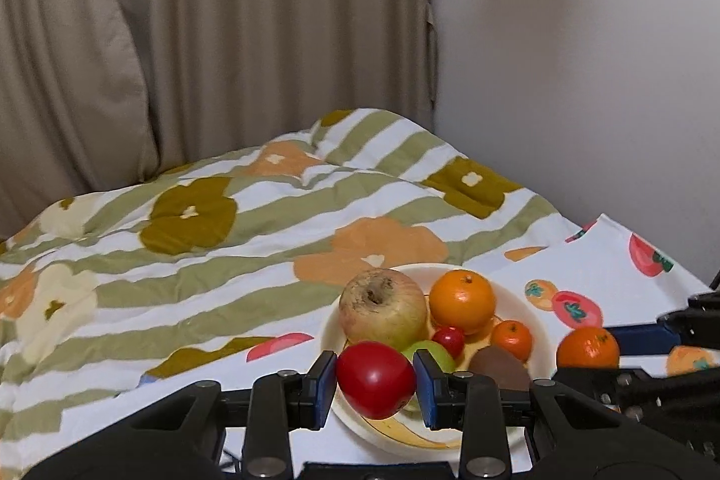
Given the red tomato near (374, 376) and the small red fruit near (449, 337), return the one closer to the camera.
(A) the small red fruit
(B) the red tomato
B
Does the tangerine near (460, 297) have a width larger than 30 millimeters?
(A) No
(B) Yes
B
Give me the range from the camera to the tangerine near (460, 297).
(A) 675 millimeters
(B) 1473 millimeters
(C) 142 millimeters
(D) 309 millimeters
D
